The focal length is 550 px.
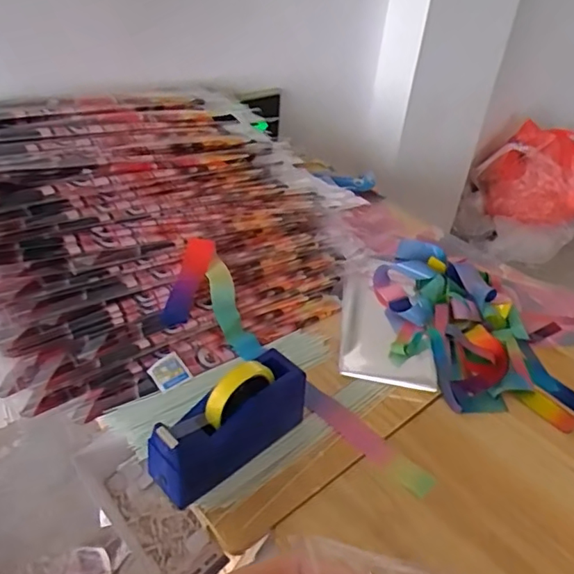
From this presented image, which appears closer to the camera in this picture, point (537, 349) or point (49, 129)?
point (537, 349)

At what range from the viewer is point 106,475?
0.835m

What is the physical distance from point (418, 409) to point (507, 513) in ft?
0.580

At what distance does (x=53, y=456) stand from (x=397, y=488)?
3.717 feet

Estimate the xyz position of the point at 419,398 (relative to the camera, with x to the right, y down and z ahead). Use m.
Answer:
(0.196, 0.165, 0.820)

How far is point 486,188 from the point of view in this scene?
235.8cm

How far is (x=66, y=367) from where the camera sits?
32.67 inches

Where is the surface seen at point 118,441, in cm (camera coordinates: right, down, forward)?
(-24.2, 22.2, 79.5)

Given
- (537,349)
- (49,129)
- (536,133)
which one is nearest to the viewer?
(537,349)

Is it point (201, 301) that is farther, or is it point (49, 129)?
point (49, 129)

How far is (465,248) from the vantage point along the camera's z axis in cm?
120.7

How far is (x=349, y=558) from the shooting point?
0.954 ft

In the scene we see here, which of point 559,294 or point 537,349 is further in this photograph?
point 559,294

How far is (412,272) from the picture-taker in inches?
40.69

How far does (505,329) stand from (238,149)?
1.995 ft

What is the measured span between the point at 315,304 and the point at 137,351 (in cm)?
31.5

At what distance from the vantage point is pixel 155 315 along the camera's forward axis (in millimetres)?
911

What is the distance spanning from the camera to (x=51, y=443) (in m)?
1.546

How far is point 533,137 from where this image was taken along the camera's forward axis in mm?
2277

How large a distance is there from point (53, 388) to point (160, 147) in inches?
20.87

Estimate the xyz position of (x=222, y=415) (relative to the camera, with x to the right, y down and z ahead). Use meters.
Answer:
(-0.078, 0.154, 0.662)

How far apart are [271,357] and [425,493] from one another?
261mm

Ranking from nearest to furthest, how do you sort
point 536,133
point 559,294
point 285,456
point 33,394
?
point 285,456, point 33,394, point 559,294, point 536,133
